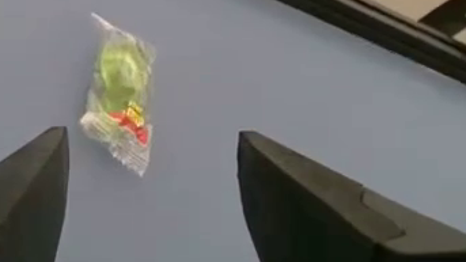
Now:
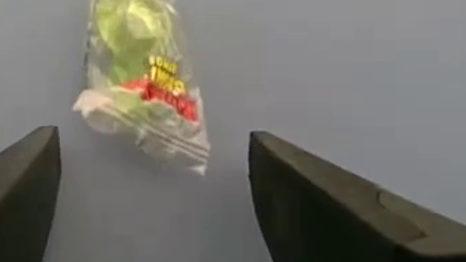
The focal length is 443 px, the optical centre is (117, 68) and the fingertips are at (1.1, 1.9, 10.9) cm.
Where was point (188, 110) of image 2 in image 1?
[142, 136]
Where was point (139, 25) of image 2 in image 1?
[129, 73]
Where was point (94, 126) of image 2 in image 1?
[89, 135]
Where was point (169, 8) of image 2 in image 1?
[147, 69]
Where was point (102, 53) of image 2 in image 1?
[100, 87]
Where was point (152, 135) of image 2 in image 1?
[119, 147]
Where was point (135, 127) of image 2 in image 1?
[111, 141]
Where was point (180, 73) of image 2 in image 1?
[143, 114]
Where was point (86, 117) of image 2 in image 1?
[86, 130]
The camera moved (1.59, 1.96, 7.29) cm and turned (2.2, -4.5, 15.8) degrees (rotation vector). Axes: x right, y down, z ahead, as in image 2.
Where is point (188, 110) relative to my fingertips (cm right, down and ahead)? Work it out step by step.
Same point in image 1: (142, 136)
Lens distortion: small
Without the rotation = (142, 136) rotated by (-2.2, 4.5, -15.8) degrees = (197, 140)
Disparity in y = 140 - 110 = 30 px
Pixels from centre = 140 - 68 = 72 px
Depth = (focal length · move down - pixels from centre · move ahead) / disparity = (443 · 1.96 - 72 · 7.29) / 30 = (868.28 - 524.88) / 30 = 343.4 / 30 = 11.4 cm
Right of the camera = (x - centre x) · depth / focal length = (188 - 117) · 11.4 / 443 = 1.8 cm
Down from the camera = (y - centre y) · depth / focal length = (110 - 68) · 11.4 / 443 = 1.1 cm
From the fingertips = (right, down, depth) - fingertips = (1.8, 1.1, 11.4) - (1.1, 1.9, 10.9) = (0.7, -0.8, 0.5) cm
Would closing now pinch that exact spot? maybe
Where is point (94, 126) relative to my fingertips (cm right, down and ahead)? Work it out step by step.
Same point in image 1: (89, 135)
Lens distortion: small
Without the rotation = (89, 135) rotated by (-2.2, 4.5, -15.8) degrees = (145, 153)
Disparity in x = 145 - 94 = 51 px
Pixels from centre = 145 - 117 = 28 px
Depth = (focal length · move right - pixels from centre · move ahead) / disparity = (443 · 1.59 - 28 · 7.29) / 51 = (704.37 - 204.12) / 51 = 500.25 / 51 = 9.8 cm
Right of the camera = (x - centre x) · depth / focal length = (94 - 117) · 9.8 / 443 = -0.5 cm
Down from the camera = (y - centre y) · depth / focal length = (126 - 68) · 9.8 / 443 = 1.3 cm
From the fingertips = (right, down, depth) - fingertips = (-0.5, 1.3, 9.8) - (1.1, 1.9, 10.9) = (-1.6, -0.6, -1.1) cm
Would closing now pinch that exact spot? yes
